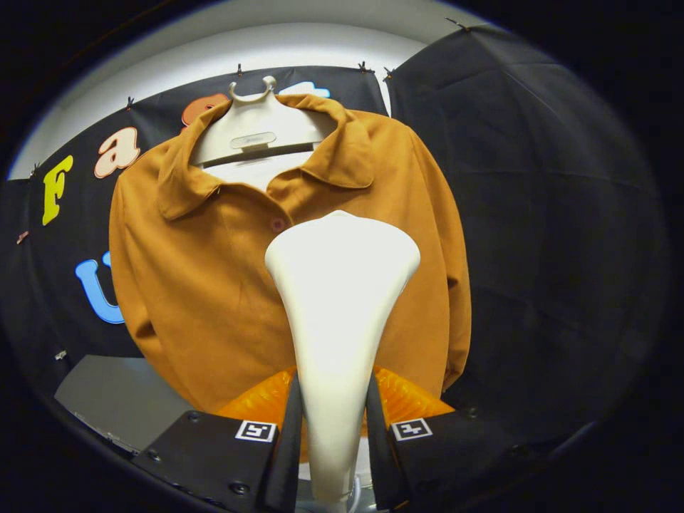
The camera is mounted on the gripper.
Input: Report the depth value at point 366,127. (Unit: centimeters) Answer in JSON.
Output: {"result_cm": 23.8}
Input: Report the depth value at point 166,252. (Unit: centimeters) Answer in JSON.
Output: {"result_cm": 20.5}
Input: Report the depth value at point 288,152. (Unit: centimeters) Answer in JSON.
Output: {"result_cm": 24.5}
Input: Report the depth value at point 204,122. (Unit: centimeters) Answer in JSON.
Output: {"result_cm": 19.6}
